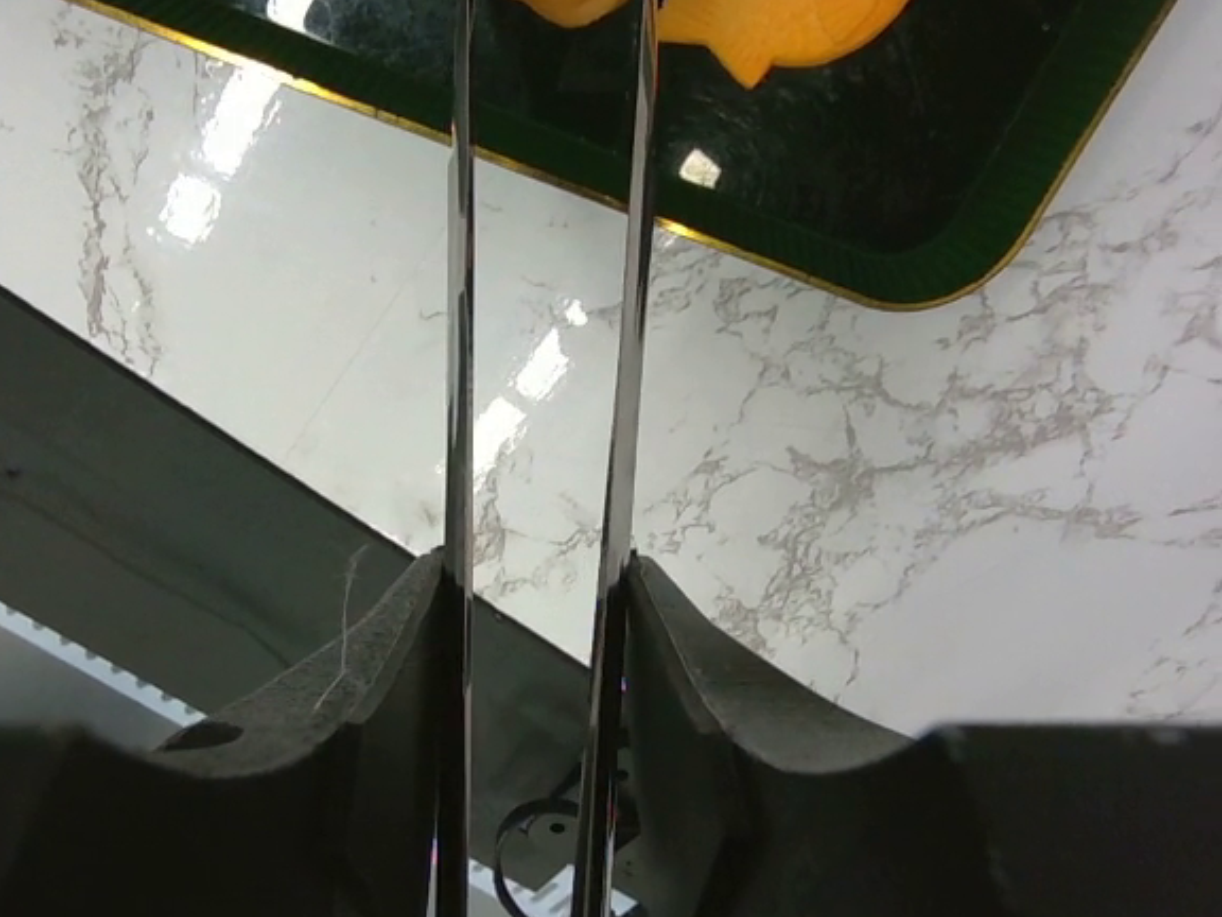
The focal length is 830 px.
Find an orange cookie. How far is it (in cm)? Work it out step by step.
Pixel: (769, 9)
Edges: (660, 18), (894, 18)
Size in the image = 894 - 660 = 234 px
Actual size ~ 5.5 cm
Distance from the camera = focal length * actual size / size in the image = 830 * 5.5 / 234 = 19.5 cm
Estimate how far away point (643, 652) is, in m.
0.105
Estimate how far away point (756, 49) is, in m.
0.200
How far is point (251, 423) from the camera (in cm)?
27.5
